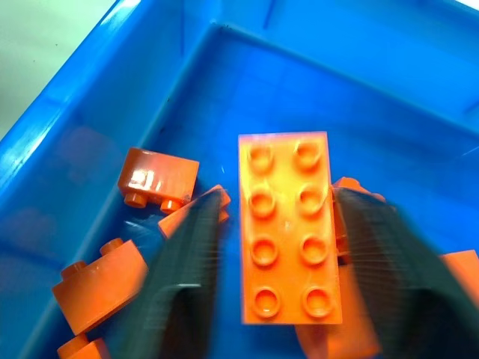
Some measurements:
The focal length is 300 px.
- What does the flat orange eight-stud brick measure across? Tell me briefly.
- About 3.0cm, judging by the image.
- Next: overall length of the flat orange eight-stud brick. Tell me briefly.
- Estimated 6.2cm.
